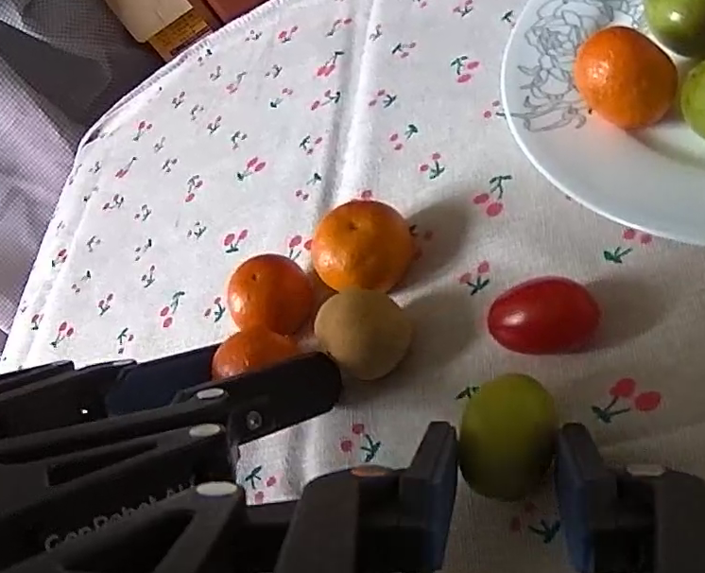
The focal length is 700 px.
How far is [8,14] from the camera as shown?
52.8cm

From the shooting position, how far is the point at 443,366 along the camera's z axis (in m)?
0.203

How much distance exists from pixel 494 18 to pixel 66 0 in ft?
1.464

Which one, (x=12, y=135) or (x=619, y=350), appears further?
(x=12, y=135)

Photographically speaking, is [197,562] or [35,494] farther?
[35,494]

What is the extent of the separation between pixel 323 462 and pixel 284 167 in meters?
0.149

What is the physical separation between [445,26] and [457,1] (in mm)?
19

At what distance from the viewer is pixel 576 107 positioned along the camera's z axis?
0.708 ft

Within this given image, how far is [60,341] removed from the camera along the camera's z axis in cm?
34.3

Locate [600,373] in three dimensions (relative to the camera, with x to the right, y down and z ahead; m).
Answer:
(0.063, 0.023, 0.172)

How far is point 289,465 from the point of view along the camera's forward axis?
0.216 metres

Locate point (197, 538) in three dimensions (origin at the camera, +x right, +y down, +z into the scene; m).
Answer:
(-0.020, 0.030, 0.080)

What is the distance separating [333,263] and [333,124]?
106 millimetres

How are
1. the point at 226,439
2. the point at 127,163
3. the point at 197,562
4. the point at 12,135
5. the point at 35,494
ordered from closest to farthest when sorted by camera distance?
the point at 197,562, the point at 35,494, the point at 226,439, the point at 127,163, the point at 12,135

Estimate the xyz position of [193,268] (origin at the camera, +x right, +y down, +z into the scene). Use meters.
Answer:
(-0.072, -0.008, 0.310)

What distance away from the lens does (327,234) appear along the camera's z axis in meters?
0.229

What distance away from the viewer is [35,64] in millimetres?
563

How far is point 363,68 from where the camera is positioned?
32.5 centimetres

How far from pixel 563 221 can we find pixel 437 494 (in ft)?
0.416

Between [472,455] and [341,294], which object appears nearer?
[472,455]

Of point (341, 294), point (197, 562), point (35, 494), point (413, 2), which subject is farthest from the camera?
point (413, 2)

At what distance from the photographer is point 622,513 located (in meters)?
0.091

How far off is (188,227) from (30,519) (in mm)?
230
